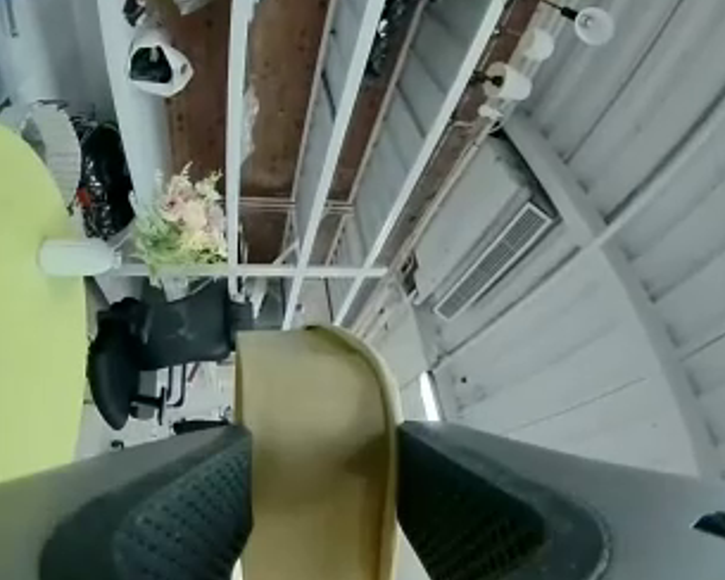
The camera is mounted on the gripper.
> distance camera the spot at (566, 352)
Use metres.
2.27m.
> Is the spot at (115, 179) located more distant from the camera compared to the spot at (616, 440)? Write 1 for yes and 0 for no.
0
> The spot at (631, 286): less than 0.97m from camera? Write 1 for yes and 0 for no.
0
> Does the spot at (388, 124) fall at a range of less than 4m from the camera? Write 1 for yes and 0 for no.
1
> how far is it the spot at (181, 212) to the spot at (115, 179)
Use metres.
1.63m.
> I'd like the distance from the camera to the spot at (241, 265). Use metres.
2.24m.
